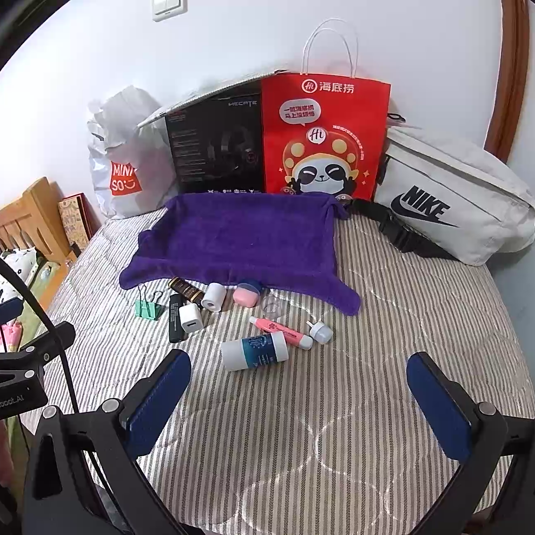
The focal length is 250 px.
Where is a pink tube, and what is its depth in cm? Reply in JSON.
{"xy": [295, 338], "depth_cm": 30.9}
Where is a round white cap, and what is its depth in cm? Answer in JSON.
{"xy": [322, 333], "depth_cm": 30.4}
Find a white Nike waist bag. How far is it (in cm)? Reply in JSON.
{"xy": [446, 188], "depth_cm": 37.0}
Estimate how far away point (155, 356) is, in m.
0.29
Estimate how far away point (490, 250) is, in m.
0.37
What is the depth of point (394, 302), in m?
0.36
